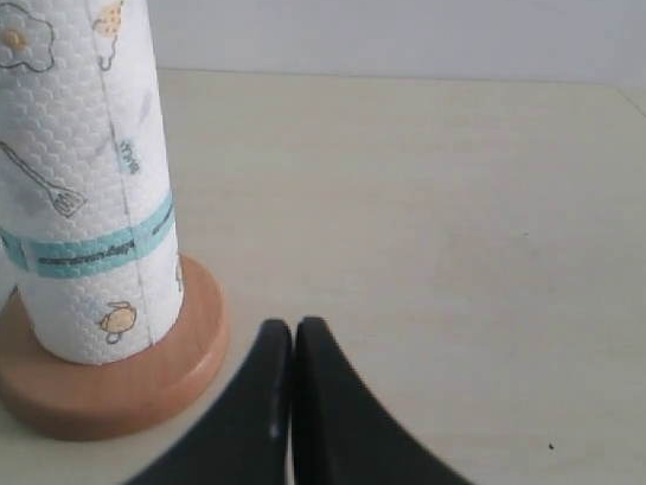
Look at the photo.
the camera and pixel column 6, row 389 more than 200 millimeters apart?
Yes

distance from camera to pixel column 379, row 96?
Approx. 622 millimeters

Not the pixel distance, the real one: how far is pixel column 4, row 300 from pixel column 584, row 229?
Approx. 405 millimeters

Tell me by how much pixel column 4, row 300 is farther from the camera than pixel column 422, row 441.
Approx. 51 millimeters

